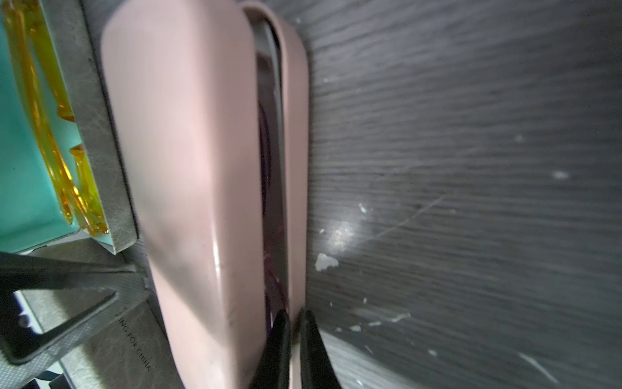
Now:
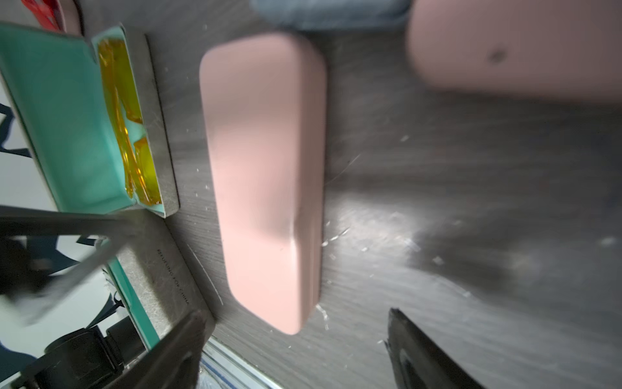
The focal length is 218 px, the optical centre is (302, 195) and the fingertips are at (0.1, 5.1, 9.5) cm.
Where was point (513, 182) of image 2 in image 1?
out of view
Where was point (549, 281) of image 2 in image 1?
out of view
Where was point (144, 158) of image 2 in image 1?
[86, 171]
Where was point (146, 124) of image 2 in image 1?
[81, 124]
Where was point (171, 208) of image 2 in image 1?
[124, 240]
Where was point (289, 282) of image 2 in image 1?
out of view
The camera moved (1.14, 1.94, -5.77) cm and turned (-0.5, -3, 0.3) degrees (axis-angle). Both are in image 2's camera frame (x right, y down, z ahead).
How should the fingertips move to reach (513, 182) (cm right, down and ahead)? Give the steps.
Same point in image 1: out of view, so can't triangulate
Depth by eye ≈ 8.4 cm
Right of the camera = (x − centre x) × depth / focal length = (513 − 302) × 8.4 / 218 = 8.1 cm
Down from the camera = (y − centre y) × depth / focal length = (182 − 195) × 8.4 / 218 = -0.5 cm
From the fingertips = (right, down, depth) − fingertips = (8.1, -0.5, 8.4) − (0.1, 5.1, 9.5) = (8.0, -5.6, -1.1) cm
Between the fingers? no
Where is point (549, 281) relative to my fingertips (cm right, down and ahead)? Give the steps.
Same point in image 1: out of view, so can't triangulate
Depth by eye ≈ 8.6 cm
Right of the camera ≈ 9.8 cm
Down from the camera ≈ 3.2 cm
From the fingertips = (right, down, depth) − fingertips = (9.8, 3.2, 8.6) − (0.1, 5.1, 9.5) = (9.7, -1.9, -0.9) cm
Between the fingers? no
